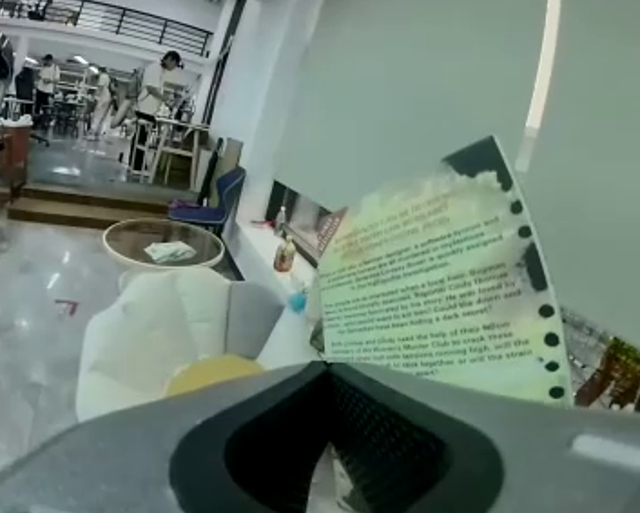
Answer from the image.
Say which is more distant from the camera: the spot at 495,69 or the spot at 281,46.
spot at 281,46

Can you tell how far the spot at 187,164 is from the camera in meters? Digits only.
3.07

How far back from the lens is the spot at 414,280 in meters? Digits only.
0.19

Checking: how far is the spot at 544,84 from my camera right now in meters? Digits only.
0.57

